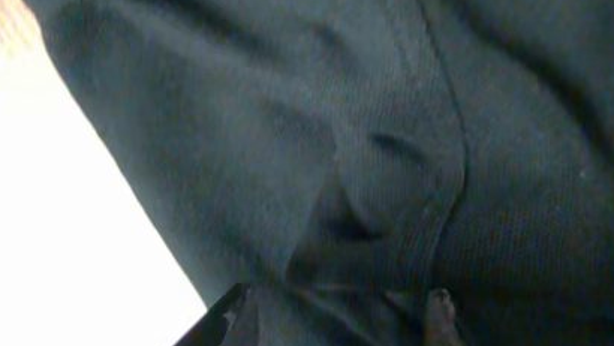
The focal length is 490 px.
- depth reading for the black garment @ (487, 107): 10.8 centimeters.
- sideways move to the black garment @ (487, 107): 3.2 centimeters to the right.
